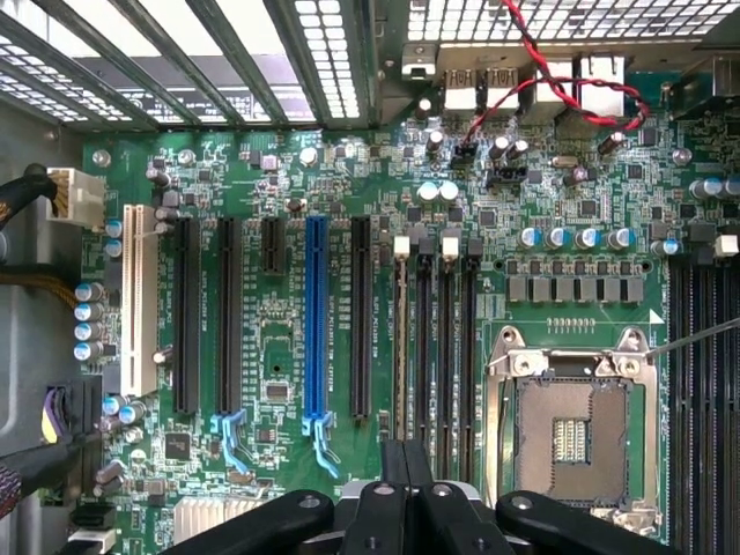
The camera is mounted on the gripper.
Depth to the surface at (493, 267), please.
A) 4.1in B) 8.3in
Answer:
B
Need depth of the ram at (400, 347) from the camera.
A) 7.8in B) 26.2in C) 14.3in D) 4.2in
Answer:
A
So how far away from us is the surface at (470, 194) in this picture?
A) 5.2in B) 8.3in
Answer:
B
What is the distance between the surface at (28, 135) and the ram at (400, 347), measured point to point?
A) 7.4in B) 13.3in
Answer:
A
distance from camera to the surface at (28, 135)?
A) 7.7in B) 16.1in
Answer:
A
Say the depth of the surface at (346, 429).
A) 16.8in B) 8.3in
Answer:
B
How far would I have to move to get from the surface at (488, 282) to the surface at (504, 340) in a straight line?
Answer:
1.1in
